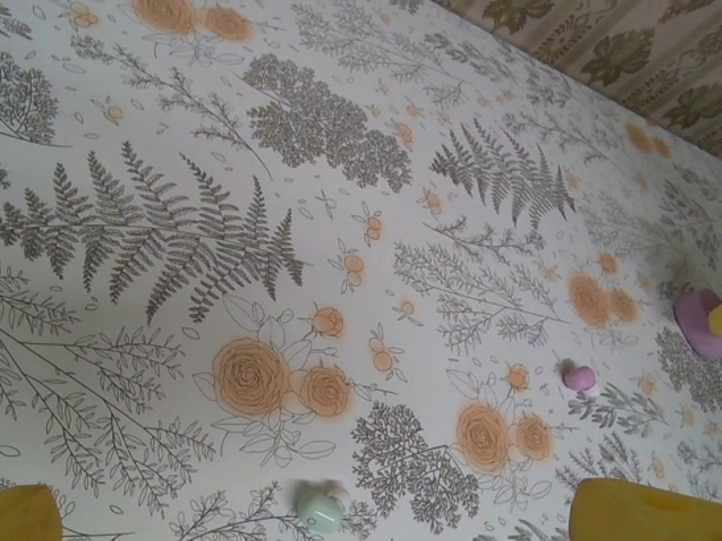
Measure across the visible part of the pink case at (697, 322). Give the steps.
Actual size ≈ 5.5 cm
Edges: (697, 290), (697, 354)
Size in the image = 354 - 290 = 64 px
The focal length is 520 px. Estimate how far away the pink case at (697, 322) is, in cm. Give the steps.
Depth = focal length · actual size / size in the image = 520 · 5.5 / 64 = 44.7 cm
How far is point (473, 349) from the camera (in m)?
0.327
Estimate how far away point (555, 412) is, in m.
0.339
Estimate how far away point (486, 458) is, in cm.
30.0
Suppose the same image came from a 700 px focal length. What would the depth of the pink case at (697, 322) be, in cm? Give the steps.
Depth = focal length · actual size / size in the image = 700 · 5.5 / 64 = 60.2 cm
